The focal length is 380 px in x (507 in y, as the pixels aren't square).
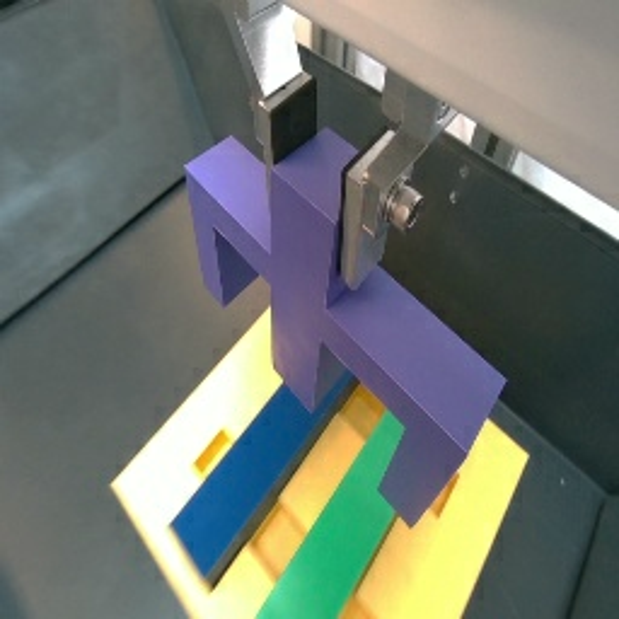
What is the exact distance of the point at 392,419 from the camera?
282 millimetres

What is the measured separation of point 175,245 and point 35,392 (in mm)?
189

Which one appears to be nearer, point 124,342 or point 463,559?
point 463,559

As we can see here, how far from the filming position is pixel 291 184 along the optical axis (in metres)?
0.131

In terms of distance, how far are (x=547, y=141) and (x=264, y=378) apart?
0.283m

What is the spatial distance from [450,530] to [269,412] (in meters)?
0.147

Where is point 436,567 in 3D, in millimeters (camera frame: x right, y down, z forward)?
(94, 135, 262)

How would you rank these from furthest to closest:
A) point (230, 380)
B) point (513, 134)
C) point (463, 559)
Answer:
point (230, 380) > point (463, 559) > point (513, 134)

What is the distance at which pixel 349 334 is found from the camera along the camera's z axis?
14.4 cm

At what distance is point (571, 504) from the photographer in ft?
1.093

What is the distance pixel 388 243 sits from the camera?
0.407 m

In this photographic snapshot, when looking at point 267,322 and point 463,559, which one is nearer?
point 463,559

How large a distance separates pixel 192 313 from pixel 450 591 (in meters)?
0.313

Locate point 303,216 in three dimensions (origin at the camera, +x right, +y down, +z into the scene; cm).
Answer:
(0.0, -2.4, 13.2)

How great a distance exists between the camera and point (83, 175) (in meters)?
0.451

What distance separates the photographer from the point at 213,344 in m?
0.403

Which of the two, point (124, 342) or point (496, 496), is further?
point (124, 342)

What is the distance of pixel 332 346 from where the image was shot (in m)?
0.156

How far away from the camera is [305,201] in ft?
0.421

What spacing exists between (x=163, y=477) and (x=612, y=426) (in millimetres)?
371

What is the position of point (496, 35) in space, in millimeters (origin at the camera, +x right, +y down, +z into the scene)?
(31, -33, 60)

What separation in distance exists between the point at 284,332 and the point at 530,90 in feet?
0.446

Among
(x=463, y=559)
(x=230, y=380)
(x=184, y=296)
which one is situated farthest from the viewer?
(x=184, y=296)
